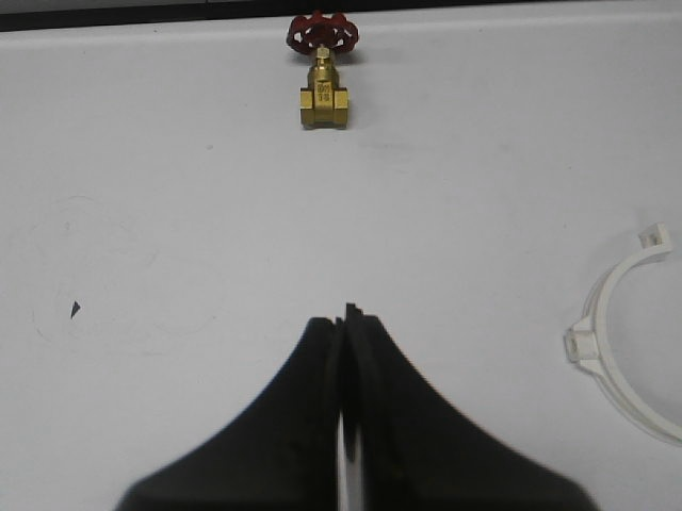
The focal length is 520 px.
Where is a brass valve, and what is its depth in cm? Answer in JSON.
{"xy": [323, 98], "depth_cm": 36.8}
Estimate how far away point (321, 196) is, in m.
0.36
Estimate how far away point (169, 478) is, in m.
0.06
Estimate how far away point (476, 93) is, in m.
0.40
